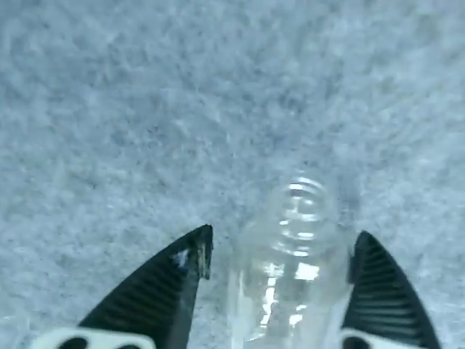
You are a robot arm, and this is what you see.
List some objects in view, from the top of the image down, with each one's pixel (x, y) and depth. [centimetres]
clear plastic bottle: [288, 273], 13.2 cm
clear plastic bottle: [14, 321], 19.7 cm

